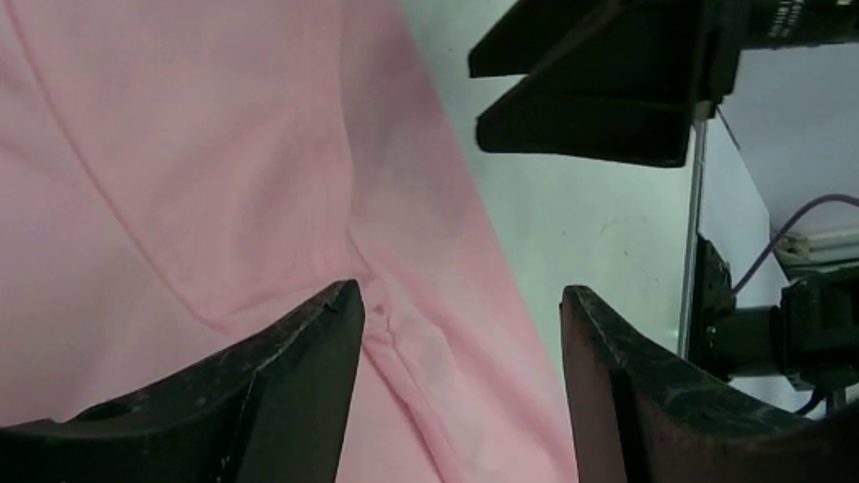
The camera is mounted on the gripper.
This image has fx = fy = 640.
The pink cloth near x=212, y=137 — how far ahead of the fingertips along the approach axis in inches?

3.5 inches

Relative to my gripper, is the pink cloth on the left or the right?

left

